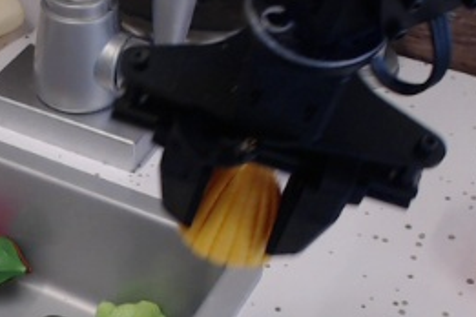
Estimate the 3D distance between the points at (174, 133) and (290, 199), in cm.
6.1
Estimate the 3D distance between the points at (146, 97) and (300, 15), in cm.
7.6
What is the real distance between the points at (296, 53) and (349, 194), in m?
0.070
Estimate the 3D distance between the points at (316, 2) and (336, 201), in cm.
8.4
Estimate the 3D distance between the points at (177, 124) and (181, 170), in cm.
1.7
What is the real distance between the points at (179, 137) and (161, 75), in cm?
2.1
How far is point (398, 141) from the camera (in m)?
0.337
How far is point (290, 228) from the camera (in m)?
0.373
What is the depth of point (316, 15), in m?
0.285
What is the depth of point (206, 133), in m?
0.354
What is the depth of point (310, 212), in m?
0.360
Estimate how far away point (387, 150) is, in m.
0.336
